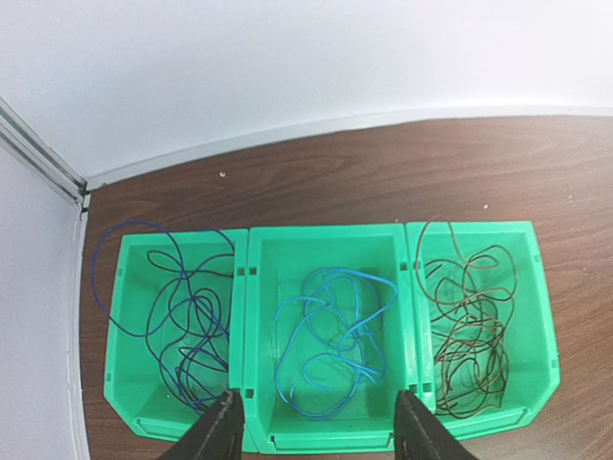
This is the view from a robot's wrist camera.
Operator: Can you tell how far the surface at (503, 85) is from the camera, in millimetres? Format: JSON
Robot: {"value_mm": 376}
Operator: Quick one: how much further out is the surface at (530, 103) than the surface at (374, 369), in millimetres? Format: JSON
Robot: {"value_mm": 133}
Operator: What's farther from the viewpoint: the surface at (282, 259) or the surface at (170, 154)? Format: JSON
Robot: {"value": "surface at (170, 154)"}
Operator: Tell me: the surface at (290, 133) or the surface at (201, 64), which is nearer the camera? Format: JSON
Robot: {"value": "surface at (201, 64)"}
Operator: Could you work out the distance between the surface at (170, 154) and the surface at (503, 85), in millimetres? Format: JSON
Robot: {"value_mm": 479}
